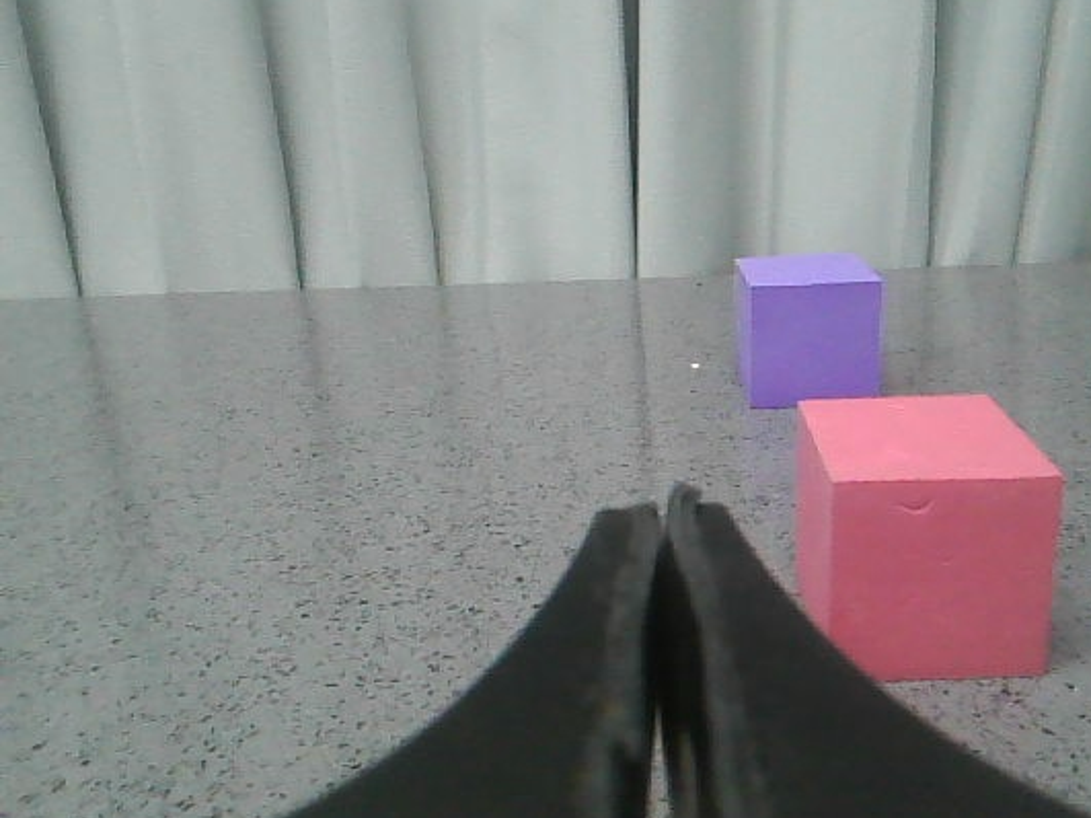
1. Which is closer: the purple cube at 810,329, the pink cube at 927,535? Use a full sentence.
Checking the purple cube at 810,329 against the pink cube at 927,535, the one with less depth is the pink cube.
